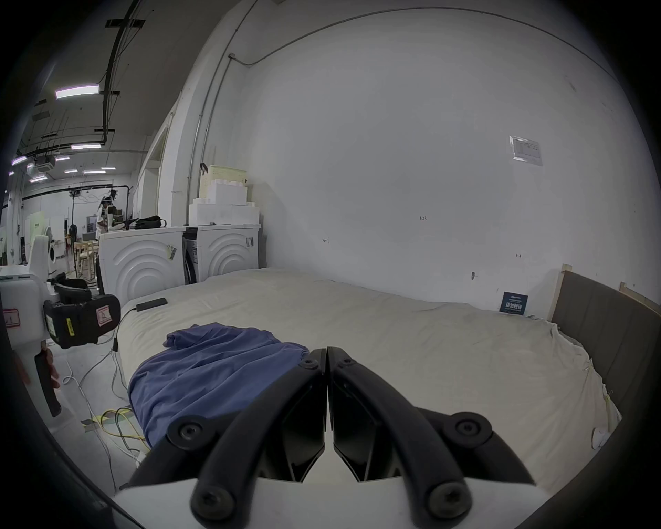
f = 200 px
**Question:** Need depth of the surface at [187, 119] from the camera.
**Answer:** Its depth is about 1.301 m.

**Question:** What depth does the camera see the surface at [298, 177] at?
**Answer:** 1.427 m or so.

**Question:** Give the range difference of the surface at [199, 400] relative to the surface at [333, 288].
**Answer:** About -0.865 m.

